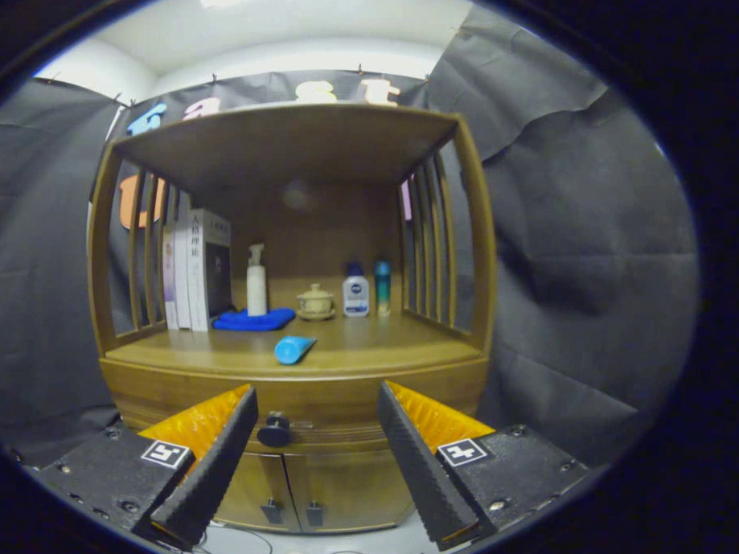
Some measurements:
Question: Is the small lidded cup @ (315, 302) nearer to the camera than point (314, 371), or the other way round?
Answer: point (314, 371)

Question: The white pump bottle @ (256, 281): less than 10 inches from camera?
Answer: no

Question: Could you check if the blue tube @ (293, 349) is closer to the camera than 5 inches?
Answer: no

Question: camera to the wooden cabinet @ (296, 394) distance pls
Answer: 9.7 inches

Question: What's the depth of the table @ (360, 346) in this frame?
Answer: 14.1 inches

